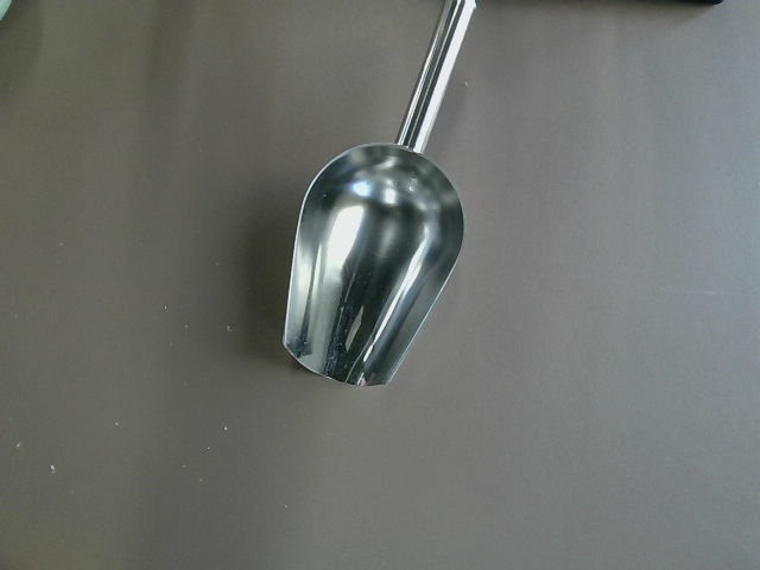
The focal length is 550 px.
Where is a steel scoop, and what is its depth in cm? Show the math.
Pixel: (381, 226)
Opposite edges: (319, 174), (459, 200)
Size in pixels = √((459 - 319)² + (200 - 174)²) = 142 px
Actual size ≈ 8.2 cm
Depth = focal length · actual size / size in pixels = 550 · 8.2 / 142 = 31.8 cm
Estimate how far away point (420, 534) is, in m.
0.339
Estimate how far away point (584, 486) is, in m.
0.339
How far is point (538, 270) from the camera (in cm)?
35.3
